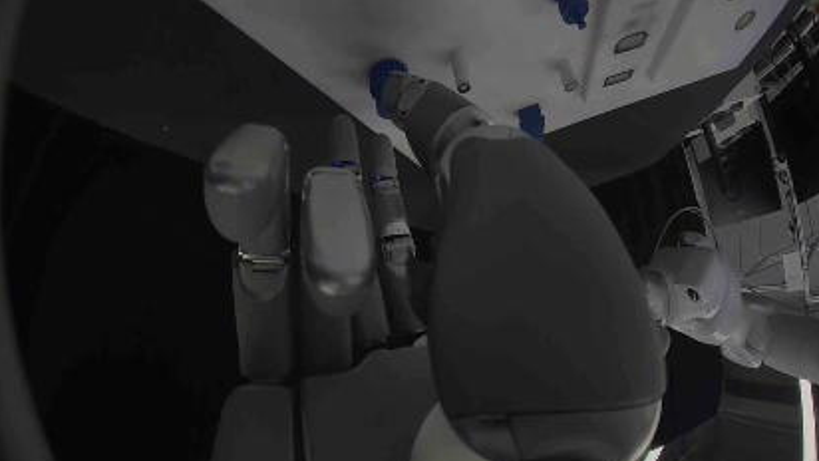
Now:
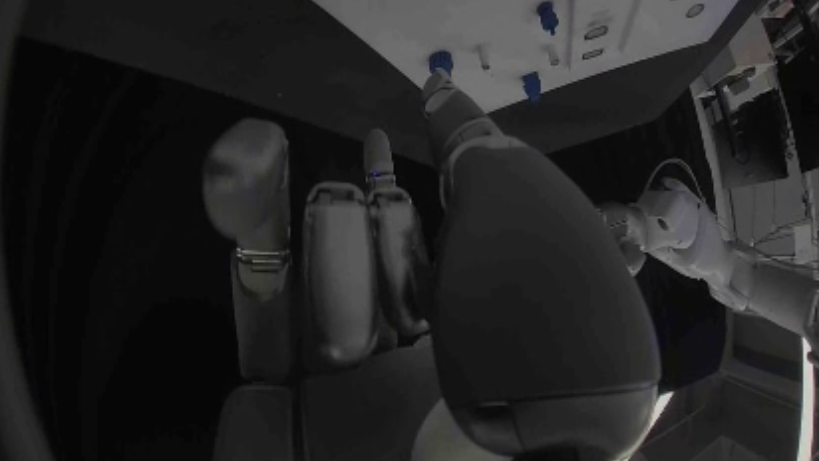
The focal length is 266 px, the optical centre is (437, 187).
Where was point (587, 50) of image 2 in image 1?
[613, 71]
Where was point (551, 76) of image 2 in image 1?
[559, 110]
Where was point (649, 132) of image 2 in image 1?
[637, 175]
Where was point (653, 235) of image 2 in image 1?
[677, 307]
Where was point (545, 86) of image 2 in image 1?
[550, 125]
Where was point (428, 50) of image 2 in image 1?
[368, 58]
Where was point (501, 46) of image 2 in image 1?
[490, 57]
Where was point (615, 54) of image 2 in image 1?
[642, 81]
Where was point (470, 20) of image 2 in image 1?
[435, 0]
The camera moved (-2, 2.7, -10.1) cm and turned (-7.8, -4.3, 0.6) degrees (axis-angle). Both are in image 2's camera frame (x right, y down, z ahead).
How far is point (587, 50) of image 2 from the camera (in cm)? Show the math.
Match in image 1: (613, 71)
Lens distortion: too large to triangulate
Depth ≈ 24.2 cm
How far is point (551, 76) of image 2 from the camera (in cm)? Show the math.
Match in image 1: (559, 110)
Lens distortion: too large to triangulate
Depth ≈ 30.3 cm
